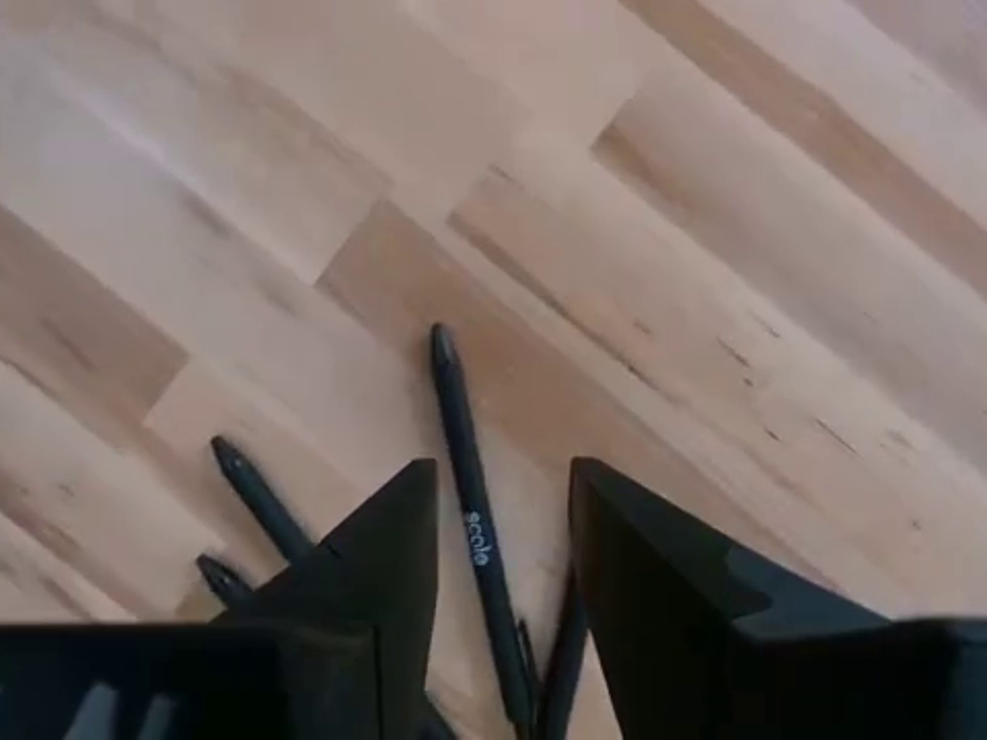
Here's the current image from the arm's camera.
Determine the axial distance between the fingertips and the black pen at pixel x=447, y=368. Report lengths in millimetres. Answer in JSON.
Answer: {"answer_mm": 118}
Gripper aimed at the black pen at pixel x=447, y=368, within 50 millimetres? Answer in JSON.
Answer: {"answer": true}
